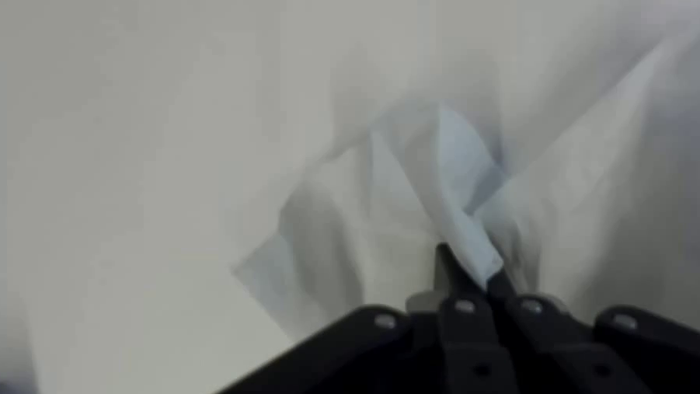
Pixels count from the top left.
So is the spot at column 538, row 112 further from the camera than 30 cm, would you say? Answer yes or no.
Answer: no
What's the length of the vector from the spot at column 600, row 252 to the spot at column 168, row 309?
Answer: ~13.7 cm
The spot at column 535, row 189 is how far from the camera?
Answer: ~16.2 cm
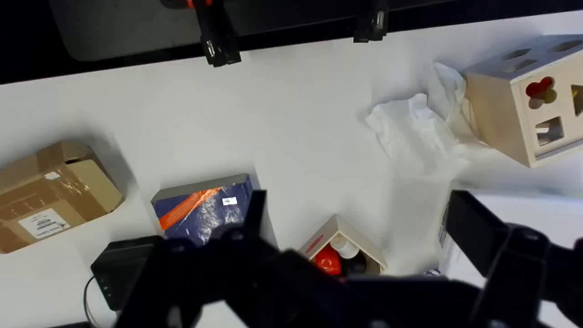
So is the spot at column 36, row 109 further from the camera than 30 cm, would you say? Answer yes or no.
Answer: yes
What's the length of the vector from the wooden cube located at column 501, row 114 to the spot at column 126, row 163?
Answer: ~64.2 cm
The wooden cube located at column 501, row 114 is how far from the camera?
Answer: ~48.5 cm
